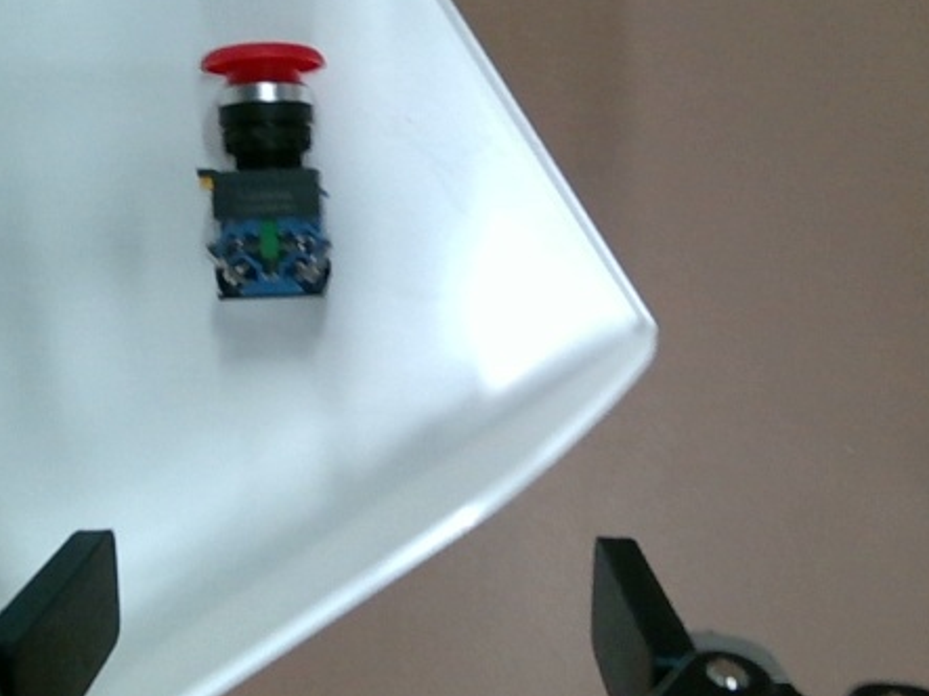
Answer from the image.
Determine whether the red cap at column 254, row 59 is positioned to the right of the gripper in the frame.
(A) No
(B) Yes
(A) No
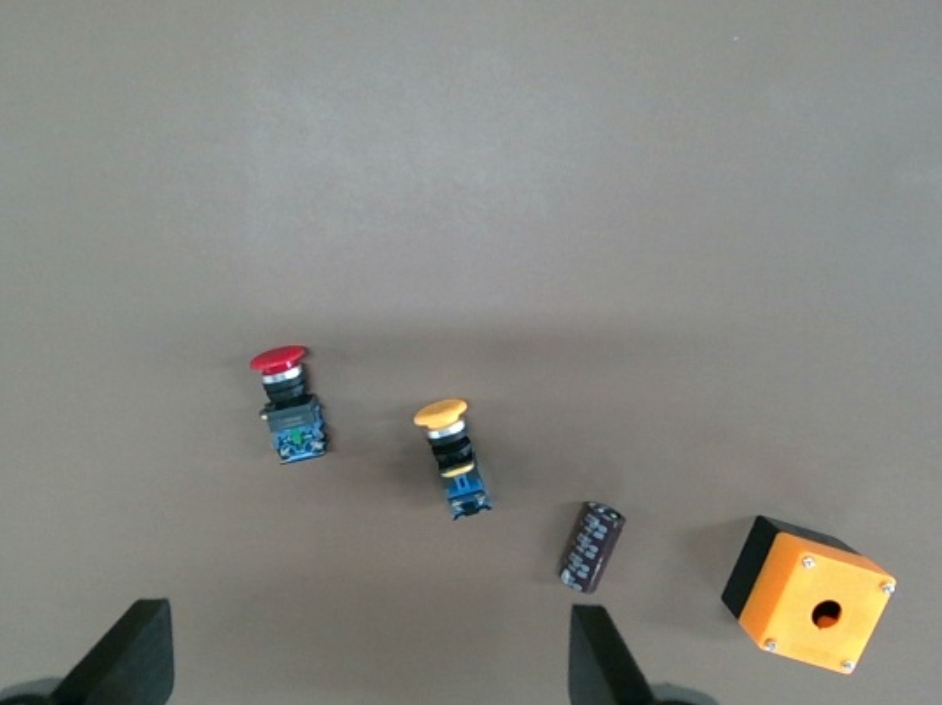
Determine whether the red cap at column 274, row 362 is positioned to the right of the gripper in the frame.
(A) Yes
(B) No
(B) No
